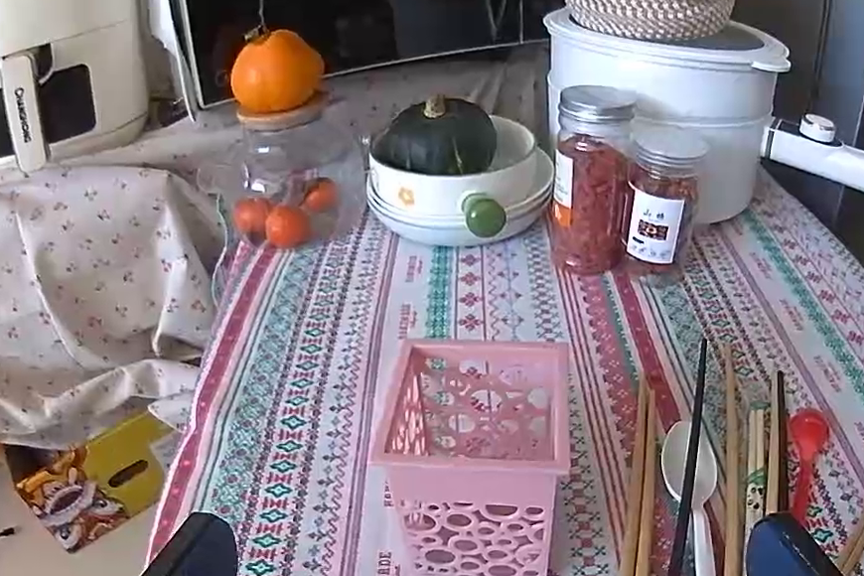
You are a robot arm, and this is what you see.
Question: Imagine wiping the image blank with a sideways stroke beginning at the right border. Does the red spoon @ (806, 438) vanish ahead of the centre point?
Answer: Yes

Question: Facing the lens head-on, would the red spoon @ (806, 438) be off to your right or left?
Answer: Left

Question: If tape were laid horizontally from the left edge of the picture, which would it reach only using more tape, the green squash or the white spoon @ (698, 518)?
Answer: The white spoon

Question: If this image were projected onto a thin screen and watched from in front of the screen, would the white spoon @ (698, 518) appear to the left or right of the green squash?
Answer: Right

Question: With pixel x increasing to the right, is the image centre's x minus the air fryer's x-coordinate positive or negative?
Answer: Positive

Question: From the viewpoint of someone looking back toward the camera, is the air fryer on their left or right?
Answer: Right

